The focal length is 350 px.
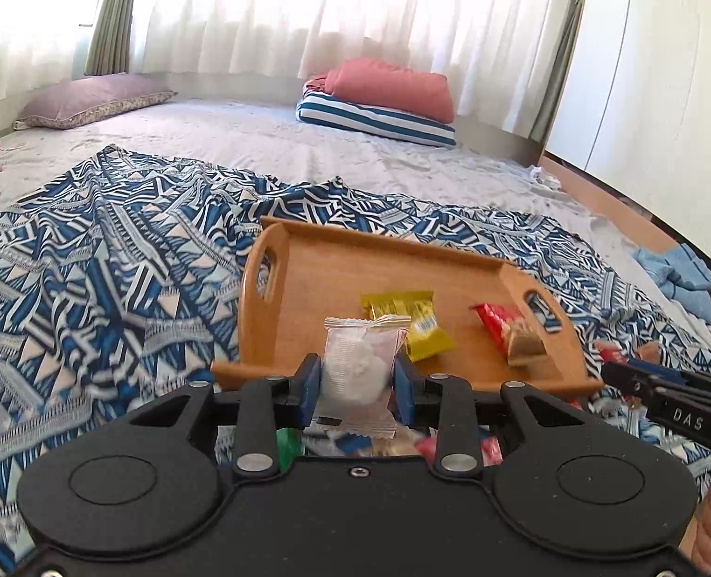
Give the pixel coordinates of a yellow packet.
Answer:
(417, 321)

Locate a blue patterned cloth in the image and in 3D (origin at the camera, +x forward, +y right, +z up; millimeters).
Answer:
(104,273), at (281, -249, 13)

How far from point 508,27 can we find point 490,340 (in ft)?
5.849

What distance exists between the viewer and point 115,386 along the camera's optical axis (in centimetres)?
19.6

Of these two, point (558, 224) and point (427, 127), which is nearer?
point (558, 224)

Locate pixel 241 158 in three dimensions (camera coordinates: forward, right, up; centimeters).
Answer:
(69.8, -25.0, 28.4)

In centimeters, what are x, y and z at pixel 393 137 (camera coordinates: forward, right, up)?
(124.6, 14.7, 58.0)

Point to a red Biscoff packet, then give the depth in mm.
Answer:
(510, 331), 316 mm

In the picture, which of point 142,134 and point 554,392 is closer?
point 554,392

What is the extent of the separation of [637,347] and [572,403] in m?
0.252

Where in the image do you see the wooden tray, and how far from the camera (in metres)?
(333, 263), 0.407 metres

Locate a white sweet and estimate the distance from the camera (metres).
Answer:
[358,365], 0.144 metres

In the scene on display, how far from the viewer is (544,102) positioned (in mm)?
1512

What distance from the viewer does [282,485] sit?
0.055 meters

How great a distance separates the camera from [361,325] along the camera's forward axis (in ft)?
0.523

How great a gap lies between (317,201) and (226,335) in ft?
1.046

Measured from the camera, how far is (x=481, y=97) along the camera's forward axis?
1514mm

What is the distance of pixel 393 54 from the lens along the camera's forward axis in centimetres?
139.9

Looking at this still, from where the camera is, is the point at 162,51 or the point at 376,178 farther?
the point at 162,51

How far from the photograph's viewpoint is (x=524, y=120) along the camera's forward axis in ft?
5.180

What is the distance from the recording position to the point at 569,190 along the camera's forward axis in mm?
1323

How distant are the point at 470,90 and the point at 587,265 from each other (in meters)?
1.267
